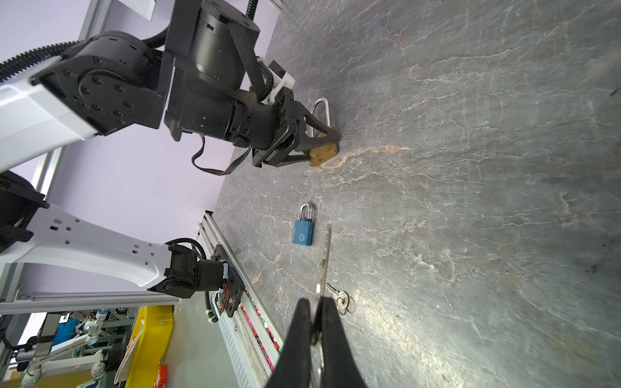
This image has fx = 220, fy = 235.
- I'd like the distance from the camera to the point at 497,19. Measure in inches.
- 8.5 in.
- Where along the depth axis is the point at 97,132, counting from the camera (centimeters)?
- 19.8 cm.
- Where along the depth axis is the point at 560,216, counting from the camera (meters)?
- 0.155 m.
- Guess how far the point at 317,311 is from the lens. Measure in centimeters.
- 8.2 cm.
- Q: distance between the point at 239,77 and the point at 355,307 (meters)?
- 0.266 m.
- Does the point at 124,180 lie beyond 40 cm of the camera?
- Yes.
